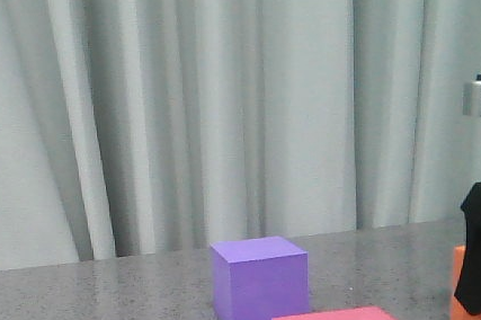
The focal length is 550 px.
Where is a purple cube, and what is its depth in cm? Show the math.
Location: (258, 273)
Edges: (215, 288), (307, 284)
Apparent size = √((307 - 215)² + (288 - 284)²) = 92 px
Actual size ≈ 7.3 cm
Distance from the camera = focal length · actual size / apparent size = 550 · 7.3 / 92 = 43.6 cm
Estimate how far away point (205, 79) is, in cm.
64.3
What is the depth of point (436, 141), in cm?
69.4
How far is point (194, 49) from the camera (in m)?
0.645
